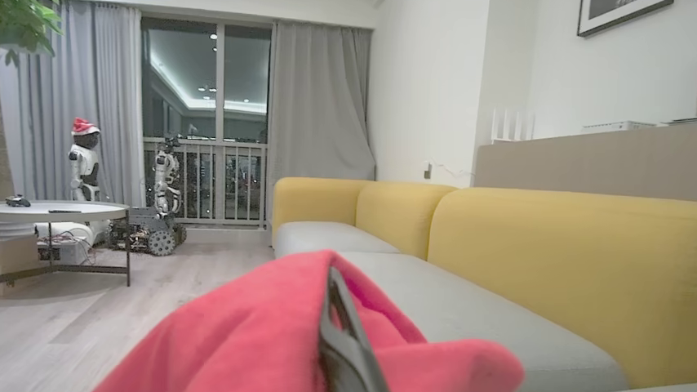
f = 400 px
checking depth order, the surface at x=661, y=26 or the surface at x=158, y=57 nearer the camera? Tell me briefly.
Going with the surface at x=661, y=26.
camera to the surface at x=205, y=73 longer than camera to the surface at x=692, y=339?
yes
What's the camera's distance to the surface at x=463, y=179? No need to be exact. Answer in a sentence.
Its depth is about 8 feet.
How much is the distance from the surface at x=652, y=122 to the surface at x=661, y=26? No need to be exact. Tell me briefly.
1 foot
What distance is the surface at x=376, y=175 from the camera at? No need to be exact. Answer in a sentence.
I'd estimate 12 feet.
Looking at this photo, what's the depth of the surface at x=652, y=122? No need to be exact. Answer in a sentence.
It's about 5 feet away.
What is the Euclidean distance between the surface at x=205, y=73 and the surface at x=376, y=175? No need to be exact. Answer in a sentence.
I get 6 feet.
